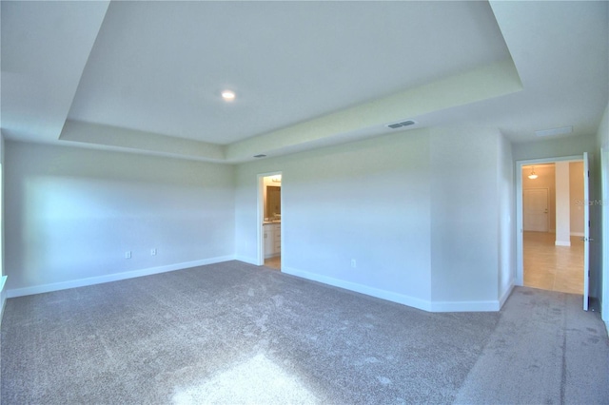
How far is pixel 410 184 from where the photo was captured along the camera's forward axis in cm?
373

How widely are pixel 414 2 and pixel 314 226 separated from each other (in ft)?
12.2

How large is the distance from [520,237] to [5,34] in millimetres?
6423

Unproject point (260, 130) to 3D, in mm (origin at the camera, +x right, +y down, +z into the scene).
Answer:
(-770, -1251, 4680)

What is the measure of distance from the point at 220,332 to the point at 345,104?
10.1ft

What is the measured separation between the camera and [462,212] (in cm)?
351

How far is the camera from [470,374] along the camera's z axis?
85.9 inches

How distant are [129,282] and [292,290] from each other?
3.01 metres

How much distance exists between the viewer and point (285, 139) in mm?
4559

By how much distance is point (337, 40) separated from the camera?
2.06 metres

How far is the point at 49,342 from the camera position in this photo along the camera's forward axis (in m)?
2.74

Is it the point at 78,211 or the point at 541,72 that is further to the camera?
the point at 78,211

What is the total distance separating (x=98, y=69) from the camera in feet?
8.13

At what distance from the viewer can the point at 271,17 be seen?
5.91 feet

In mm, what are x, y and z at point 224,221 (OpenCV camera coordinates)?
(-1984, 481, 6633)

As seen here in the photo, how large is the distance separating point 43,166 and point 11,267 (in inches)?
63.4

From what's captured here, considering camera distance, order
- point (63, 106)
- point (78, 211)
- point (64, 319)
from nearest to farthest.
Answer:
point (63, 106) → point (64, 319) → point (78, 211)

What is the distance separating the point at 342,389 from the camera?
201cm

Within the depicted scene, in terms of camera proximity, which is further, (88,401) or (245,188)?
(245,188)

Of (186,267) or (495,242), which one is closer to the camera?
(495,242)

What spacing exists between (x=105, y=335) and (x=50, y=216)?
109 inches

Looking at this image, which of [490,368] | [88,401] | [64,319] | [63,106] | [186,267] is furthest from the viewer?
[186,267]

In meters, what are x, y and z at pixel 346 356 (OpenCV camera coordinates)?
(0.39, 1.40, 2.46)
